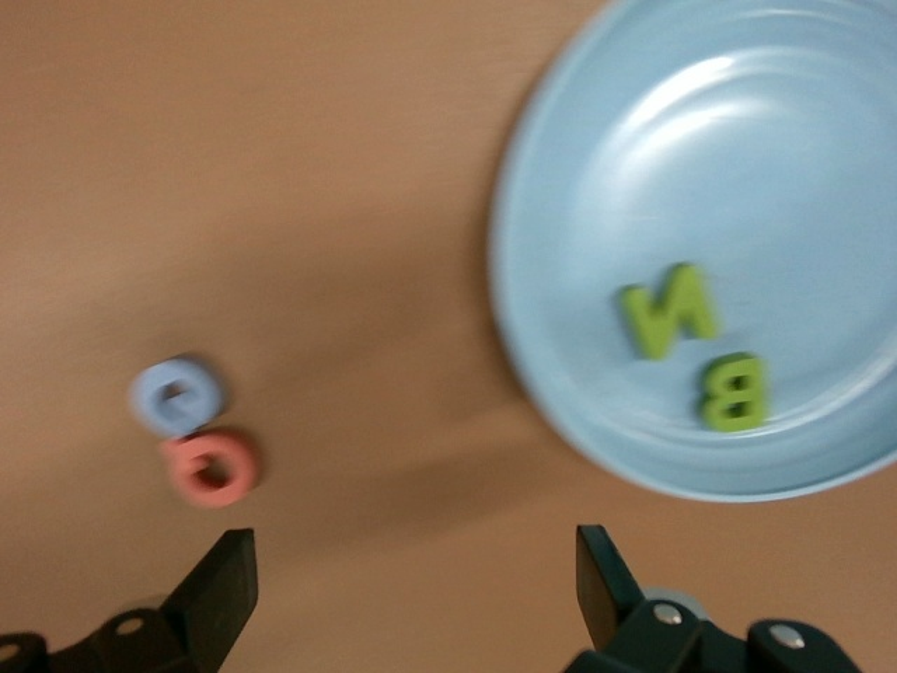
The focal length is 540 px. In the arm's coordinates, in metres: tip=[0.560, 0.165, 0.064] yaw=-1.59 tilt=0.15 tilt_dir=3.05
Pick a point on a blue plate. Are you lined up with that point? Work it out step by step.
Blue plate: pixel (785, 168)
Spot straight below the gripper: (426, 437)
Error right in the picture ≈ 0.137 m
Error up in the picture ≈ 0.108 m
Picture right, in the arm's axes = (cos(yaw), sin(yaw)) = (cos(-1.59), sin(-1.59)) = (-0.019, -1.000)
Picture up, in the arm's axes = (-sin(yaw), cos(yaw)) = (1.000, -0.019)
Move = error right · picture right + error up · picture up = 0.137 · (-0.019, -1.000) + 0.108 · (1.000, -0.019) = (0.105, -0.139) m
Goal = tip + move = (0.560, 0.165) + (0.105, -0.139) = (0.665, 0.026) m
Length of the move = √(0.105² + (-0.139)²) = 0.174 m
Lined up (within 0.02 m)? 0.174 ≥ 0.02, so no
